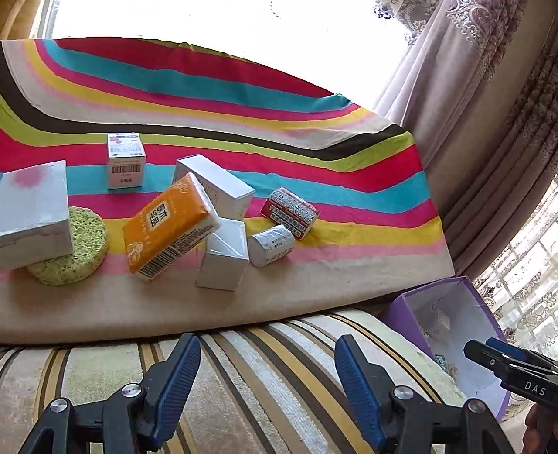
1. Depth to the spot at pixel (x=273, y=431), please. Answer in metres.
It's about 0.105 metres away.
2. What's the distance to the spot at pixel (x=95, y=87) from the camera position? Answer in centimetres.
The camera is 39.1 centimetres from the spot at pixel (x=95, y=87).
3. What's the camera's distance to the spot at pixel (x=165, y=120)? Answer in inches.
It's about 17.1 inches away.
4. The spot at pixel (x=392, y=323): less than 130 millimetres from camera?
no
